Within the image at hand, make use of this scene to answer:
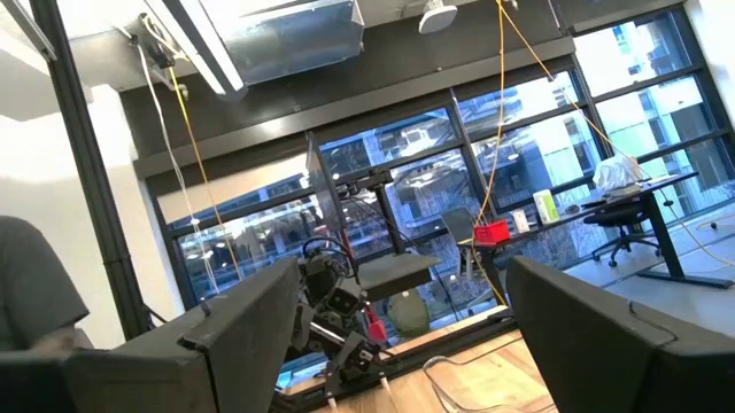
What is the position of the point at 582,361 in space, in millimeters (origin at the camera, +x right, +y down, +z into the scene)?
(42, 31, 75)

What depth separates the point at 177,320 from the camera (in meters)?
0.066

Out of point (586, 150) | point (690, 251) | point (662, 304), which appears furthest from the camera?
point (586, 150)

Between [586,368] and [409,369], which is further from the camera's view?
[409,369]

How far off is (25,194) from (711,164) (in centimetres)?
630.7

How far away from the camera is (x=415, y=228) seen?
3.706m

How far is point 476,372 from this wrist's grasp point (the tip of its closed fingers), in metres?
0.638

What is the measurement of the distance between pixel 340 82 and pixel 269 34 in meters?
0.915

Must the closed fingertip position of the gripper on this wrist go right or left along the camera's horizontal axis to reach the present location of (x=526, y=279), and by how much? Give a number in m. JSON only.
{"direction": "right", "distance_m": 0.028}

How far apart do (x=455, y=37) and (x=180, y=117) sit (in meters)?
2.789

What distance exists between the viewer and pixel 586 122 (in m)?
3.952

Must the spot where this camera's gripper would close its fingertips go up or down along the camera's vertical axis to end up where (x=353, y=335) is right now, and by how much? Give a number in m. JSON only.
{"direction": "down", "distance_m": 0.183}

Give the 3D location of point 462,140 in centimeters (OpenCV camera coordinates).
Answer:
(89.1, -67.8, 379.5)

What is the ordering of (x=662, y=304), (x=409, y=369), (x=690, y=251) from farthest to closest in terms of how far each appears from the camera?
1. (x=690, y=251)
2. (x=662, y=304)
3. (x=409, y=369)

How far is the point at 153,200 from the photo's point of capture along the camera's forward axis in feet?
11.286

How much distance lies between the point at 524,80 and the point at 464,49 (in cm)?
74.3

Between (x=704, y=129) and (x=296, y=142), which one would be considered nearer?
(x=296, y=142)

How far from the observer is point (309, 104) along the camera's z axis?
3576 millimetres

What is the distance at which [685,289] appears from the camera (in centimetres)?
260.0

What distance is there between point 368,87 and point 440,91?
2.458ft

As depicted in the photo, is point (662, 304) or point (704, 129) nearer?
point (662, 304)

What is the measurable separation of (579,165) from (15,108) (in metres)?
4.925

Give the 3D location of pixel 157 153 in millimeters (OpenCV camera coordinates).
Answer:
(-2013, -500, 3431)

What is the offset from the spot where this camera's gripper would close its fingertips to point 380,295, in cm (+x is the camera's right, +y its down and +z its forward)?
(0.7, 24.8, 101.3)

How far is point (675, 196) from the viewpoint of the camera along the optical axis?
3852mm

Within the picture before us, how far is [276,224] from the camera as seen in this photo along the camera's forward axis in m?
3.535

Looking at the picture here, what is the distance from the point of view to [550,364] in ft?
0.282
